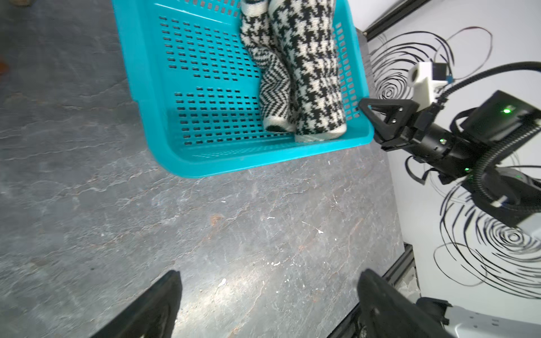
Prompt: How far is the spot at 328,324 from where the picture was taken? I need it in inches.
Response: about 15 in

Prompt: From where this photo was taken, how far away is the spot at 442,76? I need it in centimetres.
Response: about 31 cm

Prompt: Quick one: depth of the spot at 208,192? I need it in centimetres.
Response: about 26 cm

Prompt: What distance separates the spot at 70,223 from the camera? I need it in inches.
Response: about 7 in

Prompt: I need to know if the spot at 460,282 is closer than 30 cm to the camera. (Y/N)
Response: N

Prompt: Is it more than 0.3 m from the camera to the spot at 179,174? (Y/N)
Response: N

